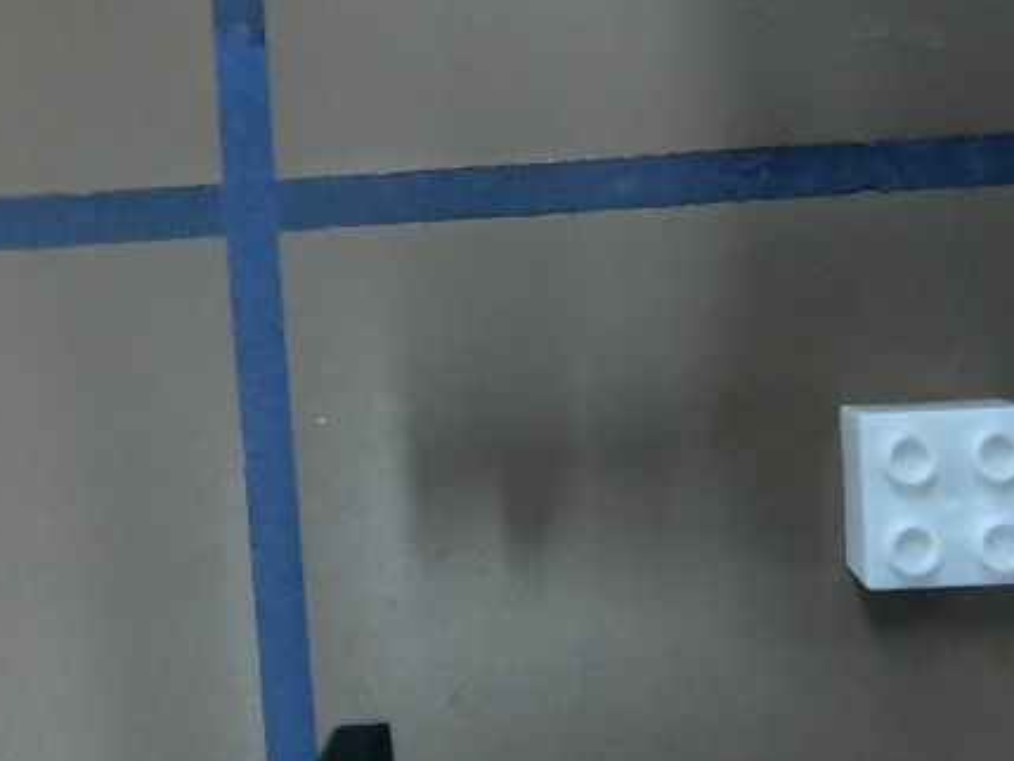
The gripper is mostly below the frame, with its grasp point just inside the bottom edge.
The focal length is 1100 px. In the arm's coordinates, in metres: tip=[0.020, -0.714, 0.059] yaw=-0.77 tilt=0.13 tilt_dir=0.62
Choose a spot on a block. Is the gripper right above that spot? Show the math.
Block: pixel (939, 476)
Where the gripper would land: (707, 632)
Offset right in the image ≈ 0.042 m
Offset up in the image ≈ 0.032 m
Image right, in the arm's axes = (cos(yaw), sin(yaw)) = (cos(-0.77), sin(-0.77)) = (0.718, -0.696)
Image up, in the arm's axes = (-sin(yaw), cos(yaw)) = (0.696, 0.718)
Move = offset right · image right + offset up · image up = 0.042 · (0.718, -0.696) + 0.032 · (0.696, 0.718) = (0.052, -0.006) m
Goal = tip + move = (0.020, -0.714) + (0.052, -0.006) = (0.072, -0.720) m
Distance to move = √(0.052² + (-0.006)²) = 0.052 m
Lined up (within 0.02 m)? 0.052 ≥ 0.02, so no
